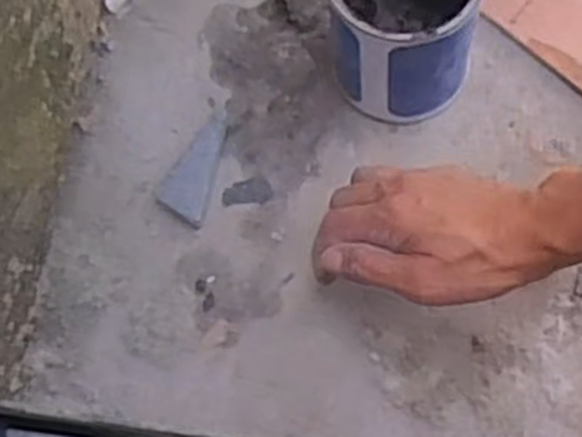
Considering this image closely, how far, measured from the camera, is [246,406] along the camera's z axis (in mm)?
593

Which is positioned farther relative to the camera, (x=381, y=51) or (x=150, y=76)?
(x=150, y=76)

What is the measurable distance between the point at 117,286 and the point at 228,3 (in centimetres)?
23.1

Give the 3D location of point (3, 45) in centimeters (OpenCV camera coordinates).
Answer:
(-16.9, -10.3, 54.3)

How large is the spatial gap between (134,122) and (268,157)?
105mm

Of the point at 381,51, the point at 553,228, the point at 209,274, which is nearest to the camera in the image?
the point at 553,228

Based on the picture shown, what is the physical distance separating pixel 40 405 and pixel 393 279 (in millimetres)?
258

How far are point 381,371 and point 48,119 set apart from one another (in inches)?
10.91

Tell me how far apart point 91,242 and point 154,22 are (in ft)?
0.59

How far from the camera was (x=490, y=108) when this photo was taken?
0.64 m

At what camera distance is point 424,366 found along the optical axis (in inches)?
22.99

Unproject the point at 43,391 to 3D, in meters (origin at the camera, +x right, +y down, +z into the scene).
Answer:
(-0.162, 0.114, 0.603)

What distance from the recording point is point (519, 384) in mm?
576

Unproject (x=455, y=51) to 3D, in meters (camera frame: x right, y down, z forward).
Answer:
(0.104, -0.106, 0.556)

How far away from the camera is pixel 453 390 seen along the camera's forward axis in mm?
578

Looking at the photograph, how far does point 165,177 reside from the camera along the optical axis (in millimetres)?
624

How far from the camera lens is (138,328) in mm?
613

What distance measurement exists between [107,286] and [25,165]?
10.0cm

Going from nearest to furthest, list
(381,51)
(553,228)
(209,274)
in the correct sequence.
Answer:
1. (553,228)
2. (381,51)
3. (209,274)

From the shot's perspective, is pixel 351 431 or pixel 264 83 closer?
pixel 351 431

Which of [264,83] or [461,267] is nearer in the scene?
[461,267]

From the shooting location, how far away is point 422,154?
632mm

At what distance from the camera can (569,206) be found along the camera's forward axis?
18.44 inches
